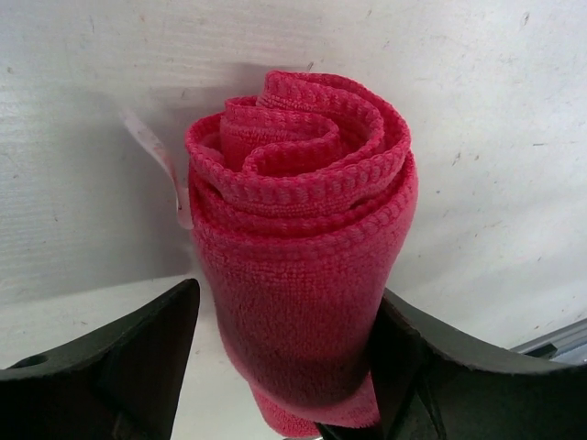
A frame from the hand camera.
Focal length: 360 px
farther from camera (the surface at (79,27) vs the surface at (548,331)) ... The surface at (548,331).
Distance (the surface at (548,331), the surface at (423,344)) ... 48.8 cm.
depth difference (the surface at (440,277) farther than the surface at (423,344)) ... 17.3 cm.
